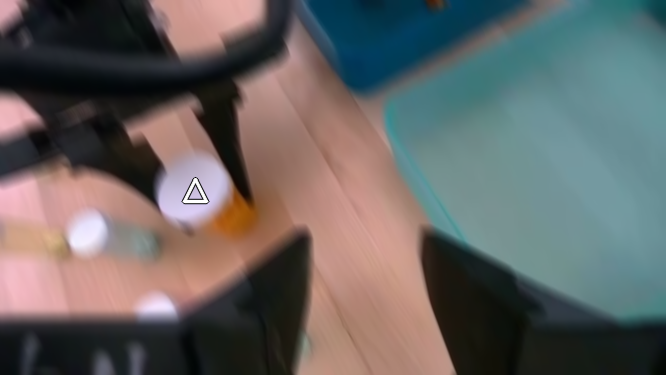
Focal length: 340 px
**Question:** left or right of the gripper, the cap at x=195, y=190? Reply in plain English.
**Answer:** The cap at x=195, y=190 is positioned to the gripper's left.

